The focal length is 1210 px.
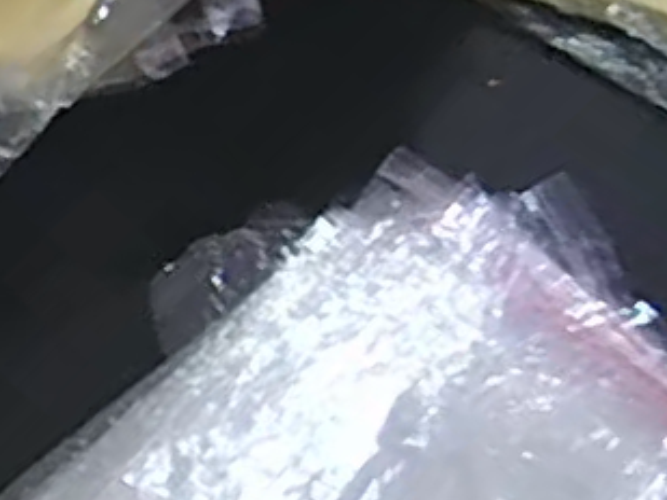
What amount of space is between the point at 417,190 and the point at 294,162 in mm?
247

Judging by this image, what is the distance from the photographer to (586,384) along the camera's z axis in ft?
1.690

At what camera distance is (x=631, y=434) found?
1.654 feet

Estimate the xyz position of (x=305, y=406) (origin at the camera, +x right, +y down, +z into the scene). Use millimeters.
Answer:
(-11, 60, 471)

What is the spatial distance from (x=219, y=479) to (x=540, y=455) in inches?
5.23

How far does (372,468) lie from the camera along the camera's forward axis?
1.548 feet

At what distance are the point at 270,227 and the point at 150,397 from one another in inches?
3.67

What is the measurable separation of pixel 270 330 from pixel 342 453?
5.6 centimetres

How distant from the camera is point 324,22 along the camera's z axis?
0.692 metres

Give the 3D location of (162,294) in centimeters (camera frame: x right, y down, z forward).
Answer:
(-7.3, 1.9, 51.7)

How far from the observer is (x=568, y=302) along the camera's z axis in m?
0.532

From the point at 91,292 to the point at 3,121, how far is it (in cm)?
11.8

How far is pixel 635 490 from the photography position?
19.46 inches

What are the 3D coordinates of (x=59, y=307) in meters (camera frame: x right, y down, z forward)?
(-0.136, 0.028, 0.596)

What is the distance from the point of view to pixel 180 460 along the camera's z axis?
0.450m

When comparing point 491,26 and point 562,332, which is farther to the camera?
point 491,26

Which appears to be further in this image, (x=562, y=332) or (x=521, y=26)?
(x=521, y=26)

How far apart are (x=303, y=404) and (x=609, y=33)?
1.156 feet

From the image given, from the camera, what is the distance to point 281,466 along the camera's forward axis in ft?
1.511

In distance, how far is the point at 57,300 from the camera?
596mm
